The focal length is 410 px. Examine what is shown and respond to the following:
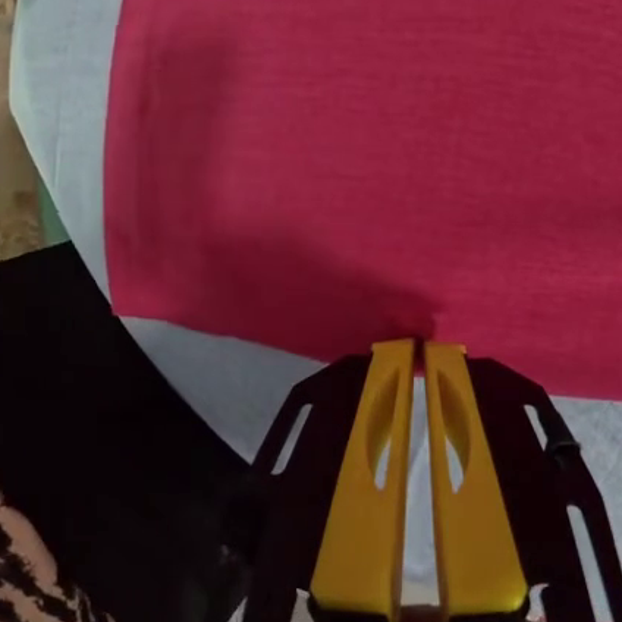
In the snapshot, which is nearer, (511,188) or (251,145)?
(511,188)

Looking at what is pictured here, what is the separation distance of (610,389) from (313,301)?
162mm

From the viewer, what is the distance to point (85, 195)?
272 mm

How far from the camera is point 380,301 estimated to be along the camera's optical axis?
201 millimetres

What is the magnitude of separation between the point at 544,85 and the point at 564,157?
3.2 centimetres

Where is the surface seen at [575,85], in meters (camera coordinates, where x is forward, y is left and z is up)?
(0.132, -0.102, 0.099)

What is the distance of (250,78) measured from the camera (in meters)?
0.20

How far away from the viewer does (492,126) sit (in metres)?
0.15

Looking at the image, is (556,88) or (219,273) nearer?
(556,88)

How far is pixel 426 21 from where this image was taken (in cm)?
15.2

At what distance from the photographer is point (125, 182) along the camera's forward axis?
251mm

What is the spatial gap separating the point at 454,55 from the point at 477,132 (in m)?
0.04

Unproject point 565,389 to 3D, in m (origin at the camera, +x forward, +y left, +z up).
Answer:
(0.174, -0.126, -0.038)

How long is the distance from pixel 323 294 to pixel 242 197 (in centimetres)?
6.8

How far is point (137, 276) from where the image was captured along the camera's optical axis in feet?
0.88

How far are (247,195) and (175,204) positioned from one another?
51mm

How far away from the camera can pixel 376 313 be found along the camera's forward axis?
0.667 feet

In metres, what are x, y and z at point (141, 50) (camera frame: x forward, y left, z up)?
(0.221, 0.112, 0.159)

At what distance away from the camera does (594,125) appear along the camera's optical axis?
0.13m

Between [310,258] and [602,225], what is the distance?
140 millimetres

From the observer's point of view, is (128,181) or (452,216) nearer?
(452,216)
